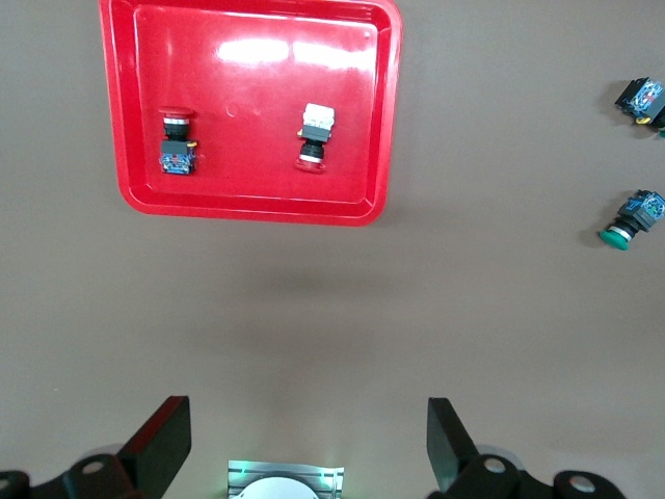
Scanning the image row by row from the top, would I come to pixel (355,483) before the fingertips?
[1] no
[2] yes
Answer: 1
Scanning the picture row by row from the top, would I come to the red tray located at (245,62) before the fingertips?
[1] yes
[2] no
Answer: 1
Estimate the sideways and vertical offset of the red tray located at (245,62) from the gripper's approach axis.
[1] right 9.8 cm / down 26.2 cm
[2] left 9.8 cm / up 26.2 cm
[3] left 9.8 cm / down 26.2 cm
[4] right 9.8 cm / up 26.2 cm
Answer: 2
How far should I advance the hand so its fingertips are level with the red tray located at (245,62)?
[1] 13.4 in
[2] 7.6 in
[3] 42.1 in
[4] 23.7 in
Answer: 1
